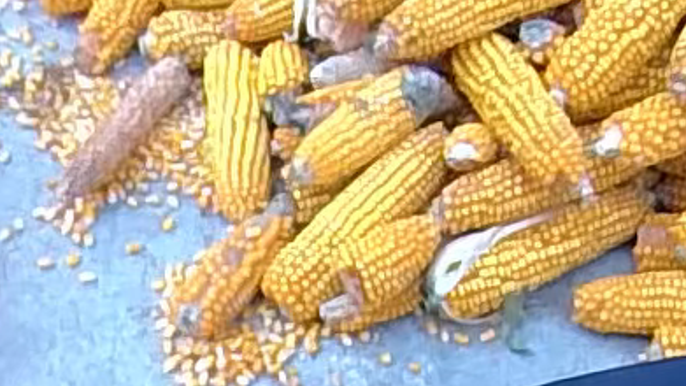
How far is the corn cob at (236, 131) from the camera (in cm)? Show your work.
Opposite edges: (234, 41), (237, 222)
Physical span: about 14.9 cm
Apparent span = sqrt((237 - 234)^2 + (222 - 41)^2) = 181 px
Focal length: about 1020 px
Distance = focal length * physical span / apparent span = 1020 * 14.9 / 181 = 84.0 cm
